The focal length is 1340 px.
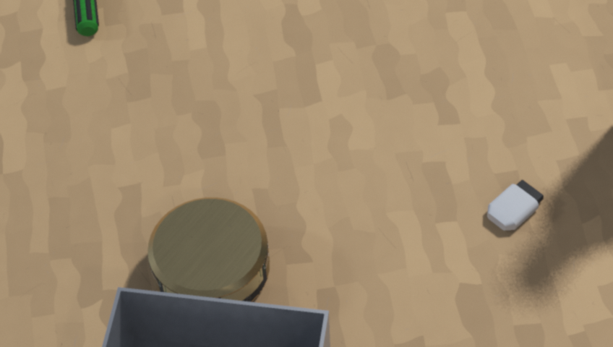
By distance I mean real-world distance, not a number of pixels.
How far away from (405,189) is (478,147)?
6.9 centimetres

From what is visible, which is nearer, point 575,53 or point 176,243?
point 176,243

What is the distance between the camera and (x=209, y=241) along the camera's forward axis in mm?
943

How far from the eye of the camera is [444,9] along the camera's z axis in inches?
43.75

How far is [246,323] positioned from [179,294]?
5.0cm

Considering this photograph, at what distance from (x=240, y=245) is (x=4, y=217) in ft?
0.629

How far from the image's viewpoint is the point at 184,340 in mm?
929

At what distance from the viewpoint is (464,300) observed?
94.8cm

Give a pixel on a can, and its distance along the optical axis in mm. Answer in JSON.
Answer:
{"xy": [209, 251], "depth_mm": 938}

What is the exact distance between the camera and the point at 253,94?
1.065m

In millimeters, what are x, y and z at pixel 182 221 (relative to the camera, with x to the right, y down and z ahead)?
(-88, 34, 954)

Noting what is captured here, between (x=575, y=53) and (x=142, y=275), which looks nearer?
(x=142, y=275)

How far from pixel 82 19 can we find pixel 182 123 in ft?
0.426

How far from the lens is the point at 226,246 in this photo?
94.0 centimetres

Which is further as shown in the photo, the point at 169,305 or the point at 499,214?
the point at 499,214

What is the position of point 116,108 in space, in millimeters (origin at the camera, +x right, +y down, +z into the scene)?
(-151, -52, 1062)

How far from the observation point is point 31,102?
3.505 feet

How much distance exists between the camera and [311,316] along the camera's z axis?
0.875 m
